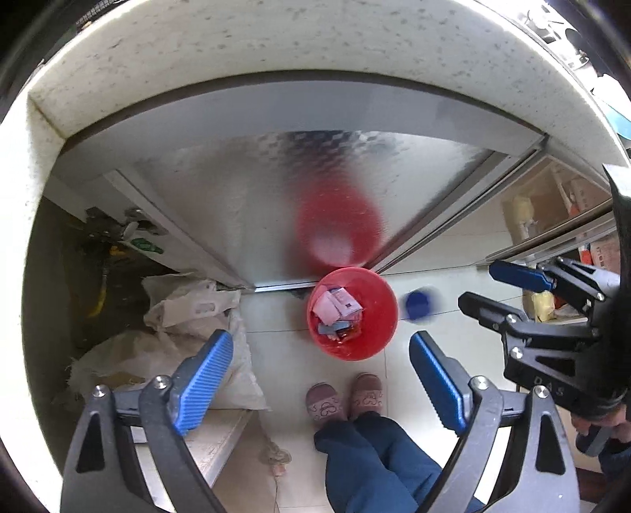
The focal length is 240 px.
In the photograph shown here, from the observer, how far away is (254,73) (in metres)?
0.08

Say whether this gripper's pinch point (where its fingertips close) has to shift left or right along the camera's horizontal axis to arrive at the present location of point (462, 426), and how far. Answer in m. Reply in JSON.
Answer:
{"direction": "right", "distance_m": 0.047}

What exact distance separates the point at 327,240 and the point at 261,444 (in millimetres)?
682

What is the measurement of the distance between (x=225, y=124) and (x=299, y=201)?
0.13 meters

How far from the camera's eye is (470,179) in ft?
0.67

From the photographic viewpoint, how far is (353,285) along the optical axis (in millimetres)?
650

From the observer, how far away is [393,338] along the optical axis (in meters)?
0.76

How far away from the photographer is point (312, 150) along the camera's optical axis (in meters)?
0.16

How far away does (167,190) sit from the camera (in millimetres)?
166

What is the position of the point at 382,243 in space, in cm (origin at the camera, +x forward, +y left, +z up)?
(43.1, -11.5, 4.2)

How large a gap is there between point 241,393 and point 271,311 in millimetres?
296

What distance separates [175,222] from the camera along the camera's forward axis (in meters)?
0.23

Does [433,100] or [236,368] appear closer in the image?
[433,100]

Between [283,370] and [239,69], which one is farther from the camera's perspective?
[283,370]

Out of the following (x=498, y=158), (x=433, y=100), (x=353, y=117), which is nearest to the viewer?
(x=433, y=100)

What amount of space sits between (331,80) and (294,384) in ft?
2.56

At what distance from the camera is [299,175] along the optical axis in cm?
18.9

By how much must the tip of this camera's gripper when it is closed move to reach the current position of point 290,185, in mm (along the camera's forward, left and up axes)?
(72, 25, 105)

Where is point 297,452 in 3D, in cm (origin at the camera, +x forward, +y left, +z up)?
(65.3, 7.7, -64.2)

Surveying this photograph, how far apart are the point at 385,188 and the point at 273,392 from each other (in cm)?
70.9

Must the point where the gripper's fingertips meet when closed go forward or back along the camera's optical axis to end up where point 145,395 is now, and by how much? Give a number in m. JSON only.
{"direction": "back", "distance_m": 0.072}

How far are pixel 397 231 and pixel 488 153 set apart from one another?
0.21m

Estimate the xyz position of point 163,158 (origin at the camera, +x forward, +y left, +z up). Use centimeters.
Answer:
(12.5, 10.5, 7.2)

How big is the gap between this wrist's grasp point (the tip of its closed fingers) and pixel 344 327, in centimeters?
55.8

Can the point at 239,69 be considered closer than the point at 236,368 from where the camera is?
Yes

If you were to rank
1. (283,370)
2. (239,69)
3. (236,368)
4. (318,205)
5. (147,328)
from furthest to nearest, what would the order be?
1. (283,370)
2. (236,368)
3. (147,328)
4. (318,205)
5. (239,69)

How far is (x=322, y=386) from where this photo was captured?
2.306 ft
